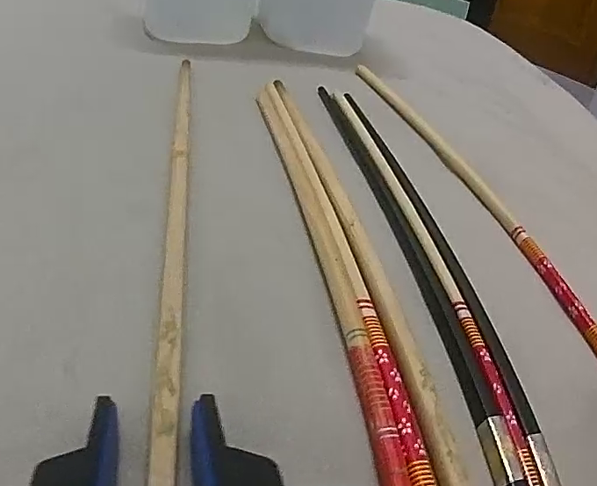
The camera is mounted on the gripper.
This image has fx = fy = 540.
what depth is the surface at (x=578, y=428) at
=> 15.3 centimetres.
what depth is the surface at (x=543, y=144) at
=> 31.3 centimetres.
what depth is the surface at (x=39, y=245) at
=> 15.9 centimetres.
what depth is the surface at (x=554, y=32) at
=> 229.1 centimetres.
